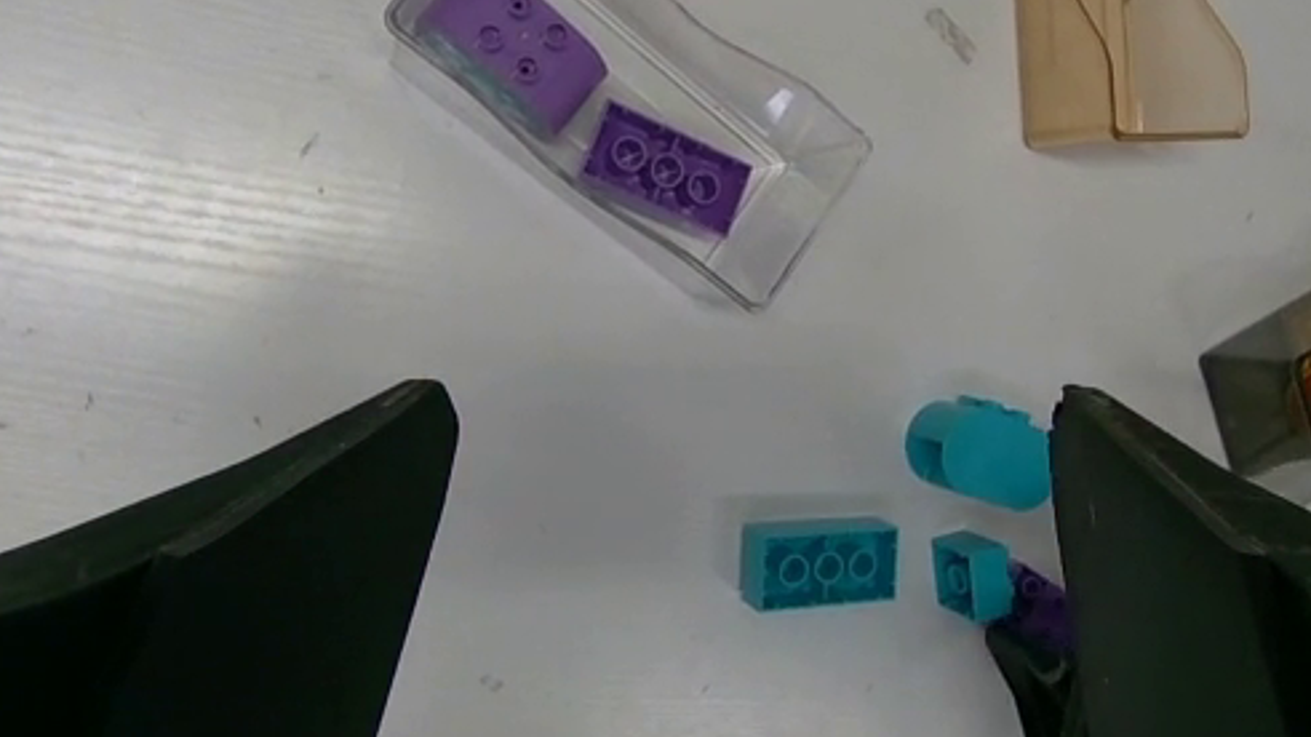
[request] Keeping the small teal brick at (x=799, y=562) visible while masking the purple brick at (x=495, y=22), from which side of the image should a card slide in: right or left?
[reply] Left.
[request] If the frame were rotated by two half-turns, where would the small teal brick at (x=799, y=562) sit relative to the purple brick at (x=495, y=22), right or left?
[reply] Right.
